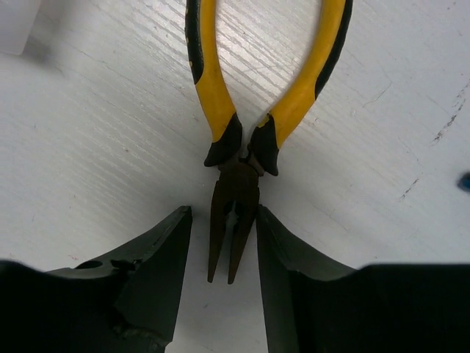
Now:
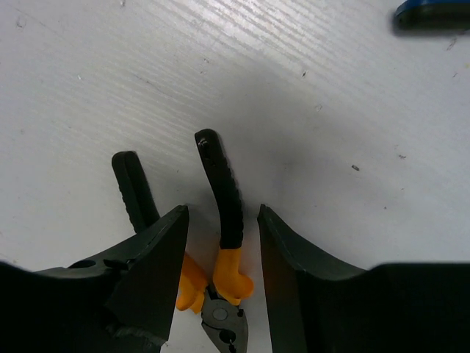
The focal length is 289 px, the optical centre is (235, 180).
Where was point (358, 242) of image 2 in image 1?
out of view
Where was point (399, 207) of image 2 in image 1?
out of view
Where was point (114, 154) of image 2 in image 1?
out of view
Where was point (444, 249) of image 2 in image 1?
out of view
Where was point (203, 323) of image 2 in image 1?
out of view
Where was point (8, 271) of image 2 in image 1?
on the gripper
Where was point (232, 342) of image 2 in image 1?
out of view
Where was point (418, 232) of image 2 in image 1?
out of view
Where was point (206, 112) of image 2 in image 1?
out of view
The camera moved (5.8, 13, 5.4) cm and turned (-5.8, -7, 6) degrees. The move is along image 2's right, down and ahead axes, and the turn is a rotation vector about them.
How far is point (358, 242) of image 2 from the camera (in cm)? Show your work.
Match in image 1: out of view, so can't triangulate
Depth by eye ≈ 15.4 cm
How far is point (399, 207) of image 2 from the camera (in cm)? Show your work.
Match in image 1: out of view, so can't triangulate
Depth by eye ≈ 14.6 cm
